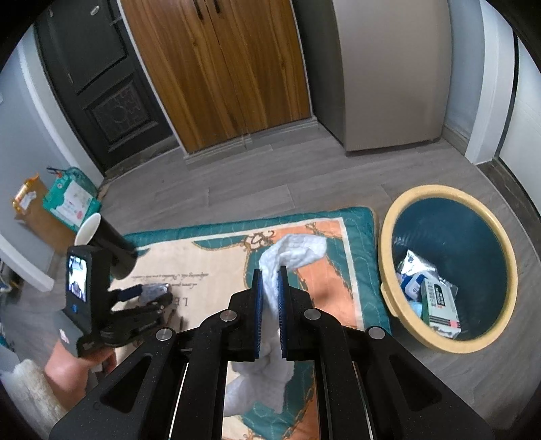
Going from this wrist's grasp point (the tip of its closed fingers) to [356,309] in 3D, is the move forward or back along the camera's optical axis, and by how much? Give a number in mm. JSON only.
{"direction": "forward", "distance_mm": 86}

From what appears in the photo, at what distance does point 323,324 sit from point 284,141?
3.077 ft

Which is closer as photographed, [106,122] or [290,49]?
[290,49]

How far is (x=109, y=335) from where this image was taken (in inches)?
5.45

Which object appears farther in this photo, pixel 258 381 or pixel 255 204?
pixel 255 204

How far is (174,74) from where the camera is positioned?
0.583m

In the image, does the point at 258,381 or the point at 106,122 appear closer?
the point at 258,381

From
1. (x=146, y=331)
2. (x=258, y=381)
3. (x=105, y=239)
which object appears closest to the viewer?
(x=258, y=381)

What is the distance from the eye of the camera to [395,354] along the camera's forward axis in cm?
5.2

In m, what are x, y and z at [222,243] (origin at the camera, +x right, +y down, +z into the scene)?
(-0.075, 0.032, 0.322)

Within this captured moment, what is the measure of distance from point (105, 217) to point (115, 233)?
91.1 centimetres

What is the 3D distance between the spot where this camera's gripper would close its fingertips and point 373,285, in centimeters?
16.2

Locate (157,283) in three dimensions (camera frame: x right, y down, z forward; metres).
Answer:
(-0.186, 0.099, 0.296)

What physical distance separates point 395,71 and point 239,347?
82.1cm

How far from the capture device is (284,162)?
809mm

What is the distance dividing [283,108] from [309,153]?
0.760 ft

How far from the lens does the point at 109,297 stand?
159 mm

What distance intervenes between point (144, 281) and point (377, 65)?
0.852 meters

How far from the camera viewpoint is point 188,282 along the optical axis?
0.295 m

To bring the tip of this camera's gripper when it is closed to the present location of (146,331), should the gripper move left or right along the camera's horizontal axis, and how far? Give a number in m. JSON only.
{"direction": "left", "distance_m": 0.143}

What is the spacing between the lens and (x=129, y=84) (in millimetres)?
889

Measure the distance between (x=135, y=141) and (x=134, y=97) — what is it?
0.344m

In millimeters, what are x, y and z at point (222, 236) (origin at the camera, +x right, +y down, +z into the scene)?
(-77, 21, 330)

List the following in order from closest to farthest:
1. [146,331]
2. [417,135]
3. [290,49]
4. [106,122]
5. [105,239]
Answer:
[146,331] → [105,239] → [290,49] → [417,135] → [106,122]

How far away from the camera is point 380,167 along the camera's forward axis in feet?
2.250

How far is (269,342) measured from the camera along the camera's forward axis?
13.2 centimetres

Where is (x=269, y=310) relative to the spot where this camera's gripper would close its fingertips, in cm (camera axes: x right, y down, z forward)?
(-0.2, 2.2, 0.4)
